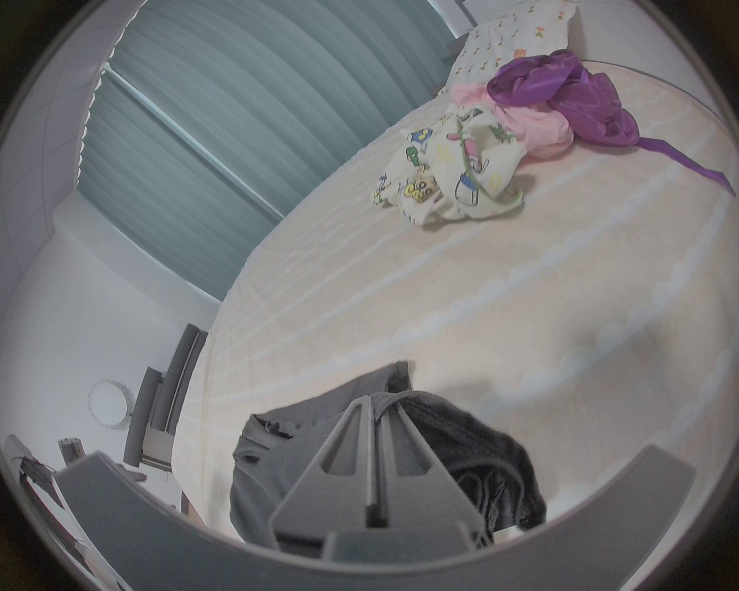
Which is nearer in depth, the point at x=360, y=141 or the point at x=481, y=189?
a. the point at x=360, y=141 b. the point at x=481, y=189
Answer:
b
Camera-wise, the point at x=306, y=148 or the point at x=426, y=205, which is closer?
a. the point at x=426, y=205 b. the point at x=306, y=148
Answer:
a
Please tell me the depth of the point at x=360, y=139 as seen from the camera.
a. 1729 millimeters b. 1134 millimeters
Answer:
b
